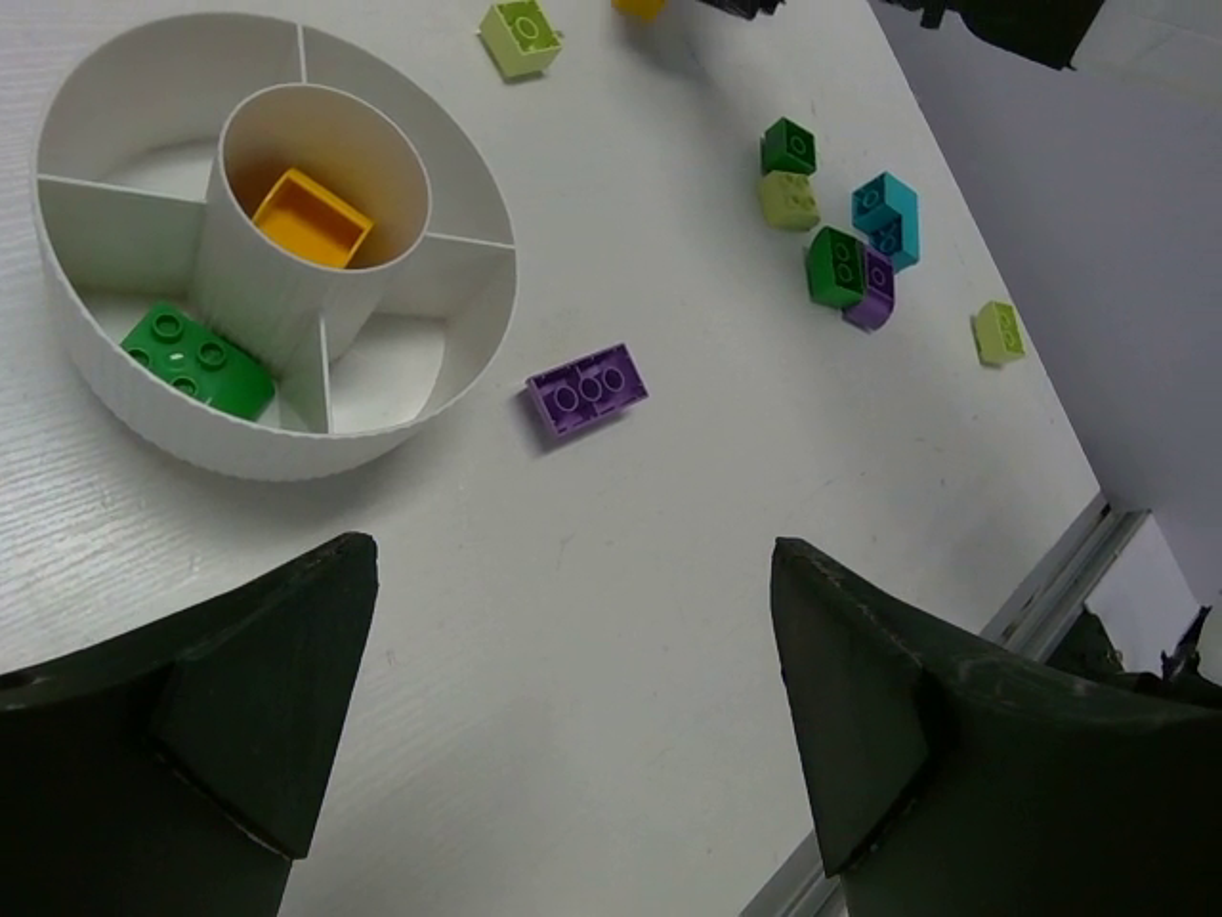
(1) To approach the purple brick @ (589,394) from the side facing the dark green brick @ (195,362), do I come in from the left or right, in the camera view?
Solution: left
(2) If the gripper were directly over the orange brick @ (314,214) but should be over the purple brick @ (589,394), which way should it shift to correct the error, left or right?
Solution: right
(3) Suppose the image is mirrored so that its left and right trade places. Is the round white dish @ (289,451) then on the right or left side?
Solution: right
(4) Counting objects from the left edge of the photo, would the dark green brick @ (195,362) be counted before the lime brick @ (520,33)?
Solution: yes
(5) If the orange brick @ (314,214) and the purple brick @ (589,394) were towed in a line straight toward the camera, would the purple brick @ (589,394) be in front?
Solution: no
(6) If the orange brick @ (314,214) were exchanged with the lime brick @ (520,33), would the orange brick @ (314,214) have to travel rightward in the camera's view?
Solution: yes
